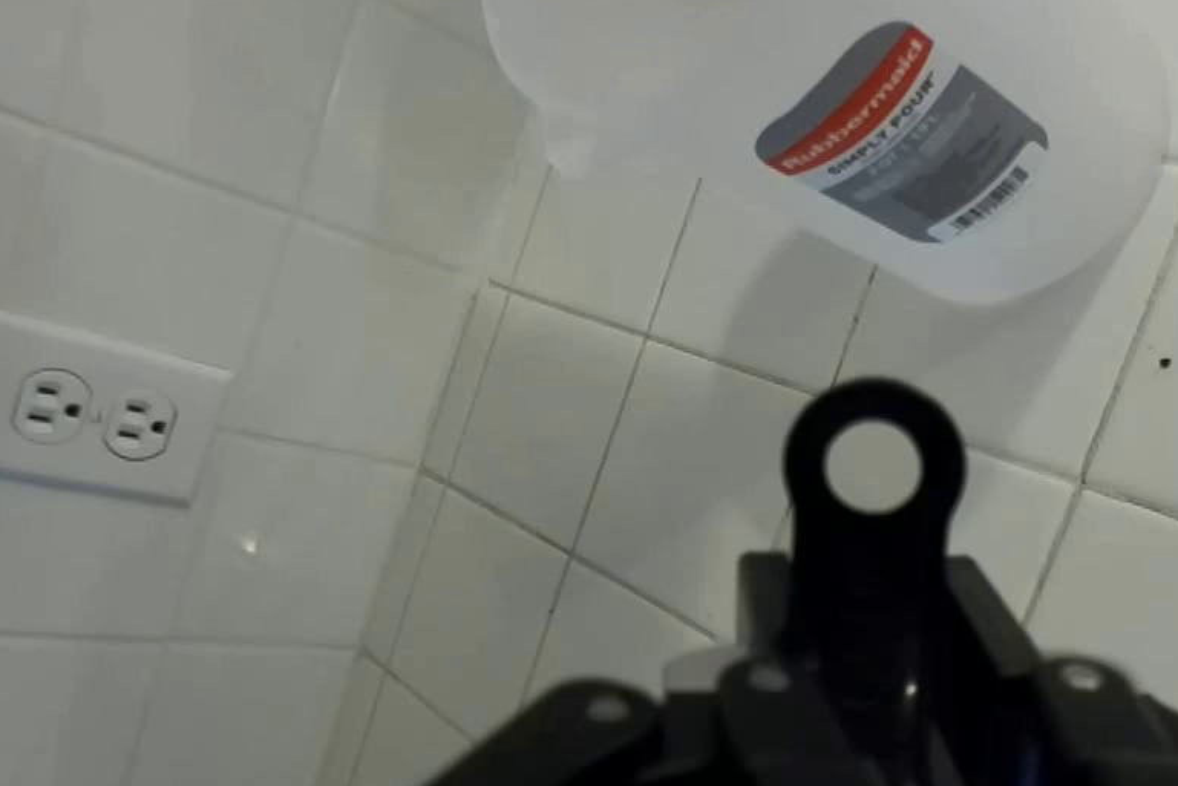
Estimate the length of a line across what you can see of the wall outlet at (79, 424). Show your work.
Real size ≈ 6.9 cm
Endpoints: (64, 484), (102, 337)
Size in the image = √((102 − 64)² + (484 − 337)²) = 152 px
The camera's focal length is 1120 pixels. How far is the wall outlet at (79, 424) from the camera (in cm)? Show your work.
Depth = focal length × real size ÷ size in the image = 1120 × 6.9 ÷ 152 = 50.8 cm
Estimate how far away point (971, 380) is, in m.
0.42
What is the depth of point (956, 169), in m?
0.32
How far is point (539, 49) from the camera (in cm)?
29.0
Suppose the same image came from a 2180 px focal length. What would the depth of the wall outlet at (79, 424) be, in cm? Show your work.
Depth = focal length × real size ÷ size in the image = 2180 × 6.9 ÷ 152 = 99.0 cm
